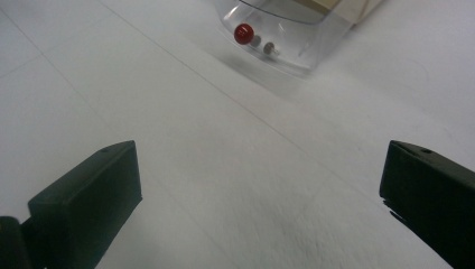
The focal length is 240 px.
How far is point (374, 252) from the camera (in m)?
0.150
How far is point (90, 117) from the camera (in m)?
0.217
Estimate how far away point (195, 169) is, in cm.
18.5
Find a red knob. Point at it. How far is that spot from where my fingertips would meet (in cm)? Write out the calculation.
Where the fingertips would meet: at (256, 153), depth ≈ 11.2 cm
Red knob: at (243, 31), depth ≈ 20.2 cm
Forward = object depth − fingertip depth = 20.2 − 11.2 = 9.0 cm
Right of the fingertips ≈ -0.3 cm
Down from the fingertips ≈ -9.4 cm
Total distance = √(forward² + right² + down²) = √(9.0² + (-0.3)² + (-9.4)²) = 13.0 cm
